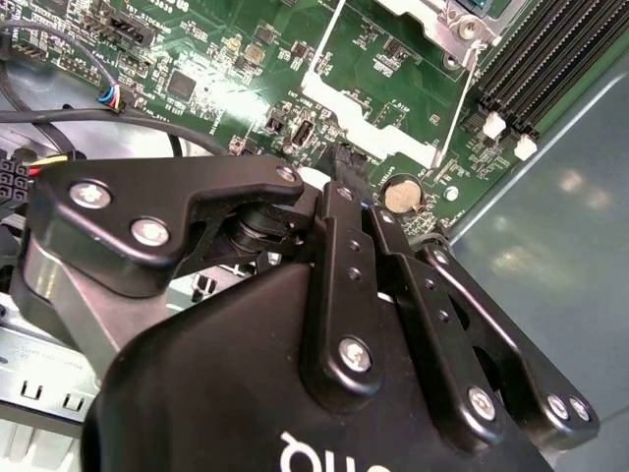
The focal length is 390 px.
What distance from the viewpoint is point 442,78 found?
180 mm

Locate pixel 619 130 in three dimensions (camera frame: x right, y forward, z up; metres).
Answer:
(0.129, 0.161, 0.044)

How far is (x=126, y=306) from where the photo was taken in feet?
0.23

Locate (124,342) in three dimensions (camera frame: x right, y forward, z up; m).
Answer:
(-0.032, 0.066, -0.018)

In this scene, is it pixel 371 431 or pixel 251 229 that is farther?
pixel 251 229

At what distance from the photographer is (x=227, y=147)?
0.20m

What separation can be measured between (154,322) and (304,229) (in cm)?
6.0

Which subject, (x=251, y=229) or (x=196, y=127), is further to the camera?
(x=196, y=127)

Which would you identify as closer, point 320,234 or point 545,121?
point 320,234

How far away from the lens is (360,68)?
0.18 metres

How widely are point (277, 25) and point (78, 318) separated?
0.480 feet

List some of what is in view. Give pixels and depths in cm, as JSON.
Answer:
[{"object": "round coin battery", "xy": [400, 195], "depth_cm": 20.9}]

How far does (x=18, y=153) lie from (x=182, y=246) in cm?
20.0

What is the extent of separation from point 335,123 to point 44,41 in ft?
0.45

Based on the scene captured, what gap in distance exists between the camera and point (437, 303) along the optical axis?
0.311 ft

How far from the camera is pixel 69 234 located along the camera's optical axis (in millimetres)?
67

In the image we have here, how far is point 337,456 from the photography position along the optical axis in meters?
0.06

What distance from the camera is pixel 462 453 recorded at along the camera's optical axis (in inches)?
2.71
